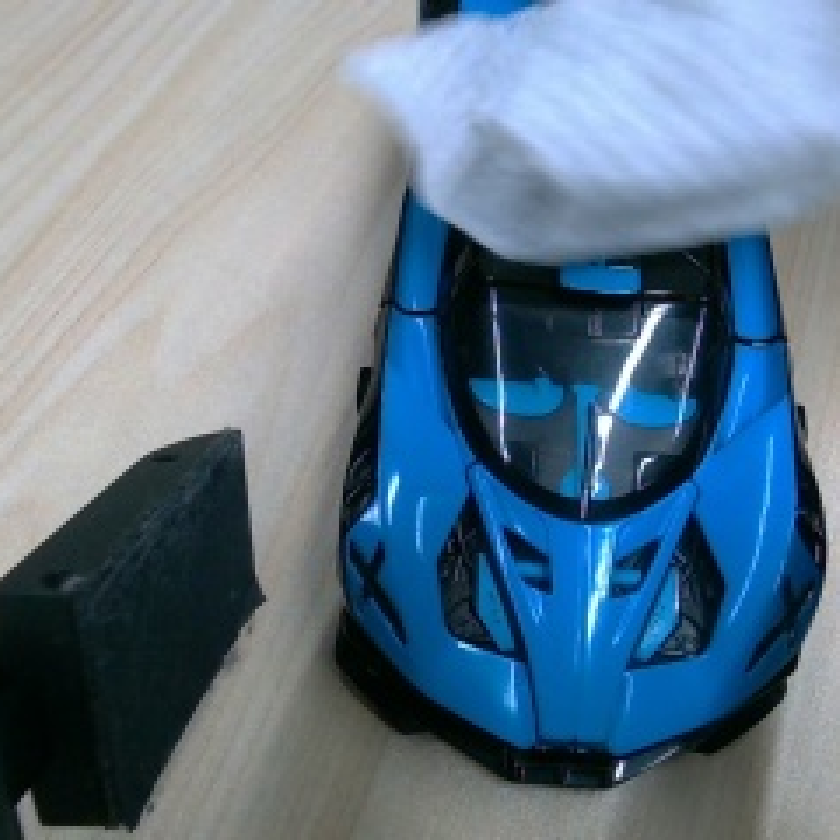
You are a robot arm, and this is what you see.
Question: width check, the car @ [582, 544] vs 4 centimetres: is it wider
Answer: yes

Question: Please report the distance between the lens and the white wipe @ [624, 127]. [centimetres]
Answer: 10.0 centimetres

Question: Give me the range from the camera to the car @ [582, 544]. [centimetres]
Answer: 10.5 centimetres

